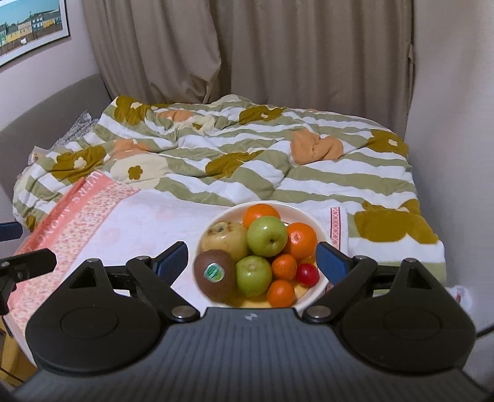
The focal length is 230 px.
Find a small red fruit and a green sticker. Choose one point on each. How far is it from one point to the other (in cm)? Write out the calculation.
Small red fruit: pixel (307, 274), depth: about 28.3 cm
Green sticker: pixel (215, 272), depth: about 25.0 cm
Offset in the image plane: about 11.7 cm
Depth offset = 28.3 - 25.0 = 3.3 cm
Distance = sqrt(offset in the image plane^2 + depth offset^2) = sqrt(11.7^2 + 3.3^2) = 12.2 cm
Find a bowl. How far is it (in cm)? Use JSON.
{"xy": [290, 214], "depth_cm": 37.3}
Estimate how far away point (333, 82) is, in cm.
118.2
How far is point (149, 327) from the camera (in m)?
0.047
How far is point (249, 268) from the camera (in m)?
0.275
